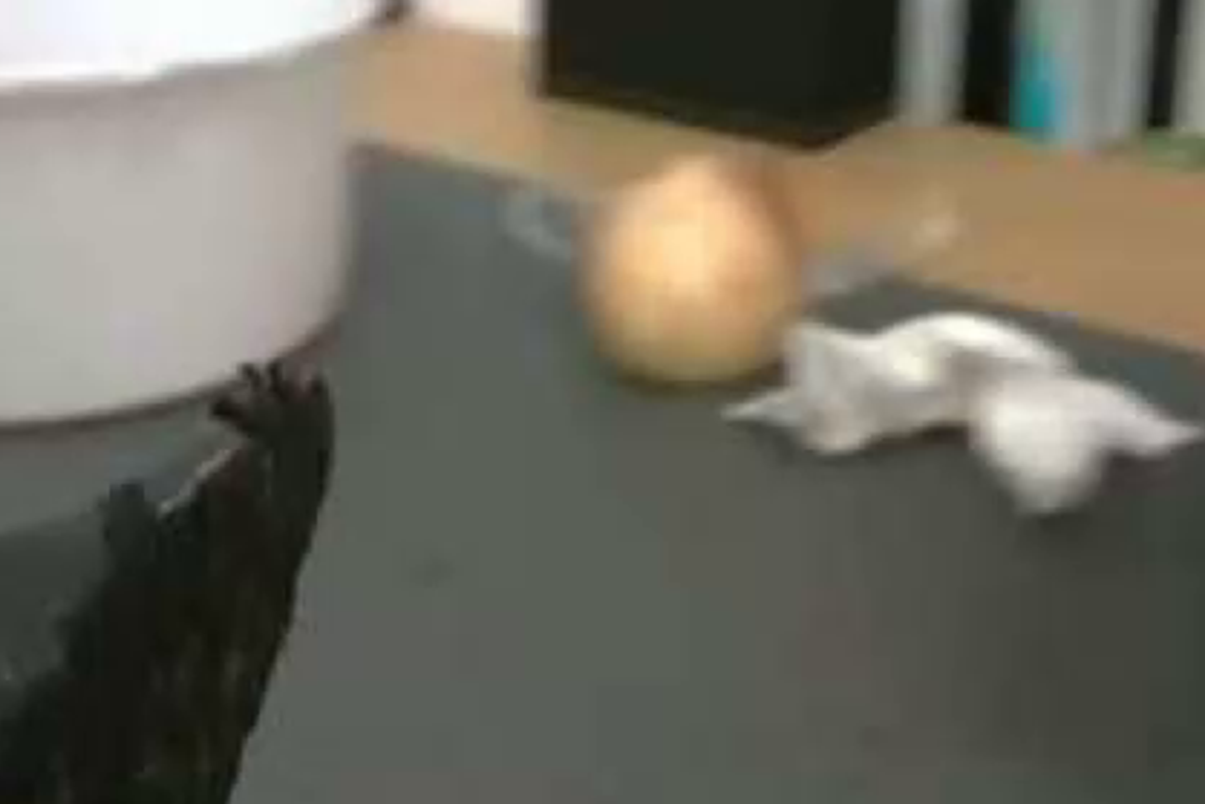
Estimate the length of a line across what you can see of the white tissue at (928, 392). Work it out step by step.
True span ≈ 13.1 cm
Opposite edges: (786, 353), (1158, 457)
Apparent span = √((1158 - 786)² + (457 - 353)²) = 386 px
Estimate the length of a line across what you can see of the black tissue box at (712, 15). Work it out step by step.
True span ≈ 22.6 cm
Opposite edges: (538, 1), (897, 30)
Apparent span = √((897 - 538)² + (30 - 1)²) = 360 px
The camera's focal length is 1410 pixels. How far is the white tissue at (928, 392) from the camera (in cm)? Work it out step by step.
Distance from the camera = focal length × true span / apparent span = 1410 × 13.1 / 386 = 47.9 cm
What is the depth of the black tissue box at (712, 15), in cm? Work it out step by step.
Distance from the camera = focal length × true span / apparent span = 1410 × 22.6 / 360 = 88.5 cm
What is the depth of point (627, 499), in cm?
43.9
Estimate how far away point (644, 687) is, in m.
0.361
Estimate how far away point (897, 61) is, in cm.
88.3
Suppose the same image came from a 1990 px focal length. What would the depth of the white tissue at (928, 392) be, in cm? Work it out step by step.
Distance from the camera = focal length × true span / apparent span = 1990 × 13.1 / 386 = 67.5 cm
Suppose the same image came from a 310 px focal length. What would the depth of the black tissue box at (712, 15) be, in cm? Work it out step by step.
Distance from the camera = focal length × true span / apparent span = 310 × 22.6 / 360 = 19.5 cm
